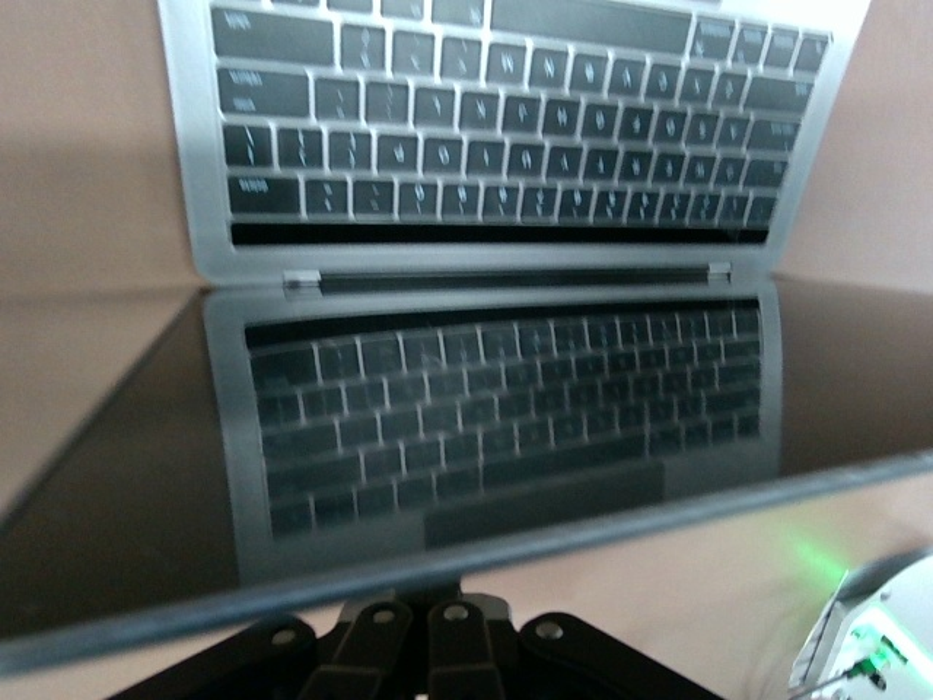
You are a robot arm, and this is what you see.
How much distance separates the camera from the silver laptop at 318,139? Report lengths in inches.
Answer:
Approx. 9 inches.
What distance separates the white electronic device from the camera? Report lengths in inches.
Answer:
Approx. 23 inches.
